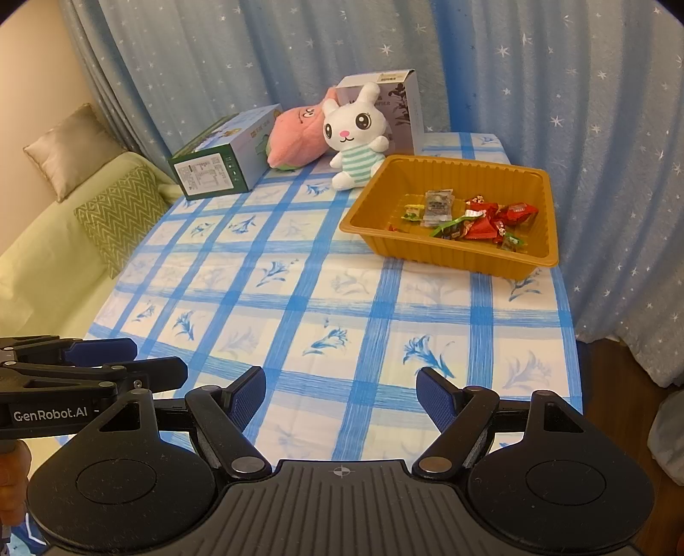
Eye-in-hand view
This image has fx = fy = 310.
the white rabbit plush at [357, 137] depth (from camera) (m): 0.505
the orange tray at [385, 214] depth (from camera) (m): 0.486
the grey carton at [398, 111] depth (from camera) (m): 0.515
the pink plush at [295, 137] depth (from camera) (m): 0.614
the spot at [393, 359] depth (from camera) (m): 0.351
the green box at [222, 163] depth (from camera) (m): 0.627
